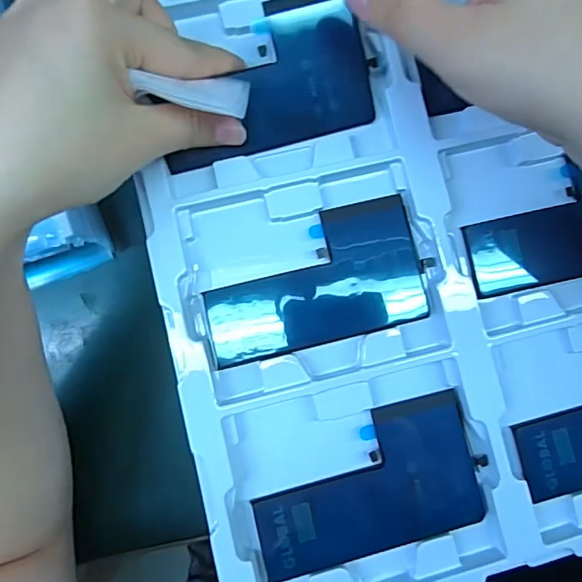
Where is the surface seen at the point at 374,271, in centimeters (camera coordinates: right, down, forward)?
(4.4, -1.0, 24.9)

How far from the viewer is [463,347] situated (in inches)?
9.32

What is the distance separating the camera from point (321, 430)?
243 millimetres

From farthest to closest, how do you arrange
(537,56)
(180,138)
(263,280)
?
1. (263,280)
2. (180,138)
3. (537,56)

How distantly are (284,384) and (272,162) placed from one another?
11.1 cm

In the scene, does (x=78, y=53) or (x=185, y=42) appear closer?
(x=78, y=53)

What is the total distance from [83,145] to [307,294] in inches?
4.63

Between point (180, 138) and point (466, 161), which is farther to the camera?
point (466, 161)

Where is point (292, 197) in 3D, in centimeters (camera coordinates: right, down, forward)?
(0.2, -4.8, 25.0)

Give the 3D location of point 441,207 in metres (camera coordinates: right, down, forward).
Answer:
(0.077, -0.042, 0.241)

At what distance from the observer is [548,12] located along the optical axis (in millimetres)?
156

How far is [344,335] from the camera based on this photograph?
0.247m

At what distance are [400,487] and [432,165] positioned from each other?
16.0 centimetres

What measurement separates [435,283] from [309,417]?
91mm

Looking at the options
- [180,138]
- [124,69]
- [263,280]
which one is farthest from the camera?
[263,280]

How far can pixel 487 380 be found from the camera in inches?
9.29

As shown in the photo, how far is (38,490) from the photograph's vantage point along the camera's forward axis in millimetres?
268

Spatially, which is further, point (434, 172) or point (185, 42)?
point (434, 172)

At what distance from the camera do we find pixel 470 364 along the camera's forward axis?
9.31 inches

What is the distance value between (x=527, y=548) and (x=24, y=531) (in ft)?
0.811

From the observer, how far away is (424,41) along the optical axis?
0.186 m

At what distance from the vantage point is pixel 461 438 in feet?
0.792

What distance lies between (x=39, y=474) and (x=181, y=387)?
9.3cm
